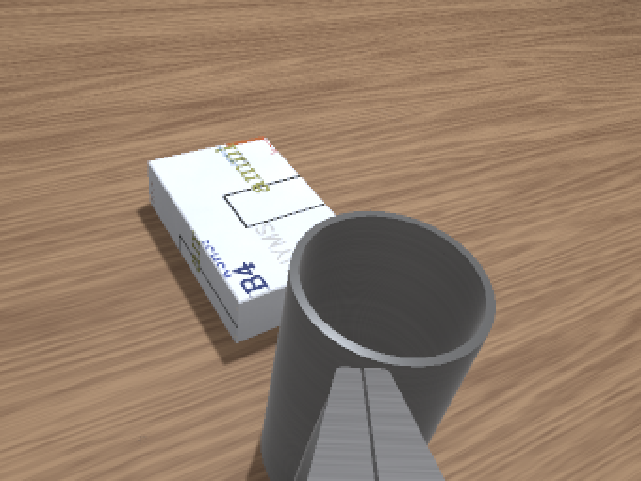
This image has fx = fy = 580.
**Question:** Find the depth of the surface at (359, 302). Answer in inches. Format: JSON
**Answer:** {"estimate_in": 9.6}

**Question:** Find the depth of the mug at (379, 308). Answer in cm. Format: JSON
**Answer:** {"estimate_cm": 24.4}

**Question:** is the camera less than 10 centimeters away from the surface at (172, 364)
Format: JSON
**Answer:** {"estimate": false}

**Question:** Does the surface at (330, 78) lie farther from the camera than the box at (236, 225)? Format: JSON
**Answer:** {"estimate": true}

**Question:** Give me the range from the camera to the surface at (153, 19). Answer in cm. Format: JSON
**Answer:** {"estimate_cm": 55.5}

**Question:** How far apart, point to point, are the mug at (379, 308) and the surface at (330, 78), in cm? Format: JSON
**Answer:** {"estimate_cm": 32.7}

